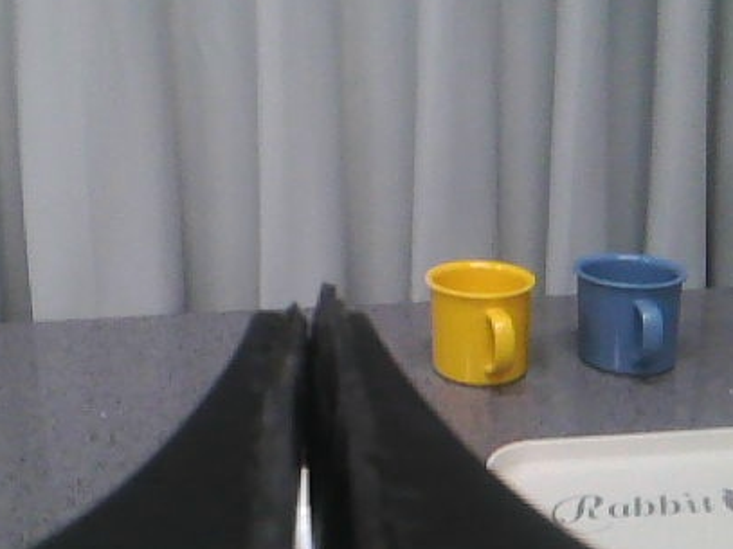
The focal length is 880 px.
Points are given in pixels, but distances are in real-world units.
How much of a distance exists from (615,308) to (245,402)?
56.7cm

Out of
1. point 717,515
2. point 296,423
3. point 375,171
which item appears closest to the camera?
point 296,423

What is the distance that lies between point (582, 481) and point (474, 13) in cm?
39.6

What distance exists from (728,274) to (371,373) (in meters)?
0.78

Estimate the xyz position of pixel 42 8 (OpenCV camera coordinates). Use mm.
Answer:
(-254, -208, 664)

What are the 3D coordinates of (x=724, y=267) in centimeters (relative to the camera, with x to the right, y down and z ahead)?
(31.8, -0.8, 81.8)

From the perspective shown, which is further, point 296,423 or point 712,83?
point 712,83

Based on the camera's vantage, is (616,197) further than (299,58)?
Yes

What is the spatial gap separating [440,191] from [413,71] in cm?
10.7

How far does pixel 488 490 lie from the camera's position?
0.08 m

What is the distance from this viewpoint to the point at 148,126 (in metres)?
0.71

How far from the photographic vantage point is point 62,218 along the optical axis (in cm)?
72.2

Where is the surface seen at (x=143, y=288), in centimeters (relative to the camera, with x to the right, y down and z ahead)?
(-19.1, 1.3, 75.4)

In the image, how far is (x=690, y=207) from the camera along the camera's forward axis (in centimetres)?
78.6

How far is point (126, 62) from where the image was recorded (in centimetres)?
69.0

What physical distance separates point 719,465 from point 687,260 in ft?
1.05

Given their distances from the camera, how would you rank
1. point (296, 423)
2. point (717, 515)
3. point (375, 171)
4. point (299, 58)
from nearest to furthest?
point (296, 423)
point (717, 515)
point (299, 58)
point (375, 171)

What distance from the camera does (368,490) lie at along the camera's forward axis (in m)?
0.08

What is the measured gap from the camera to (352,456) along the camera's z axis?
0.09 meters

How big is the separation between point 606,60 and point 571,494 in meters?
0.40

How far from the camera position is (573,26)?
0.73 meters

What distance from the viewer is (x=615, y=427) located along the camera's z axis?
567 millimetres

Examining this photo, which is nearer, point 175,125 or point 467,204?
point 175,125
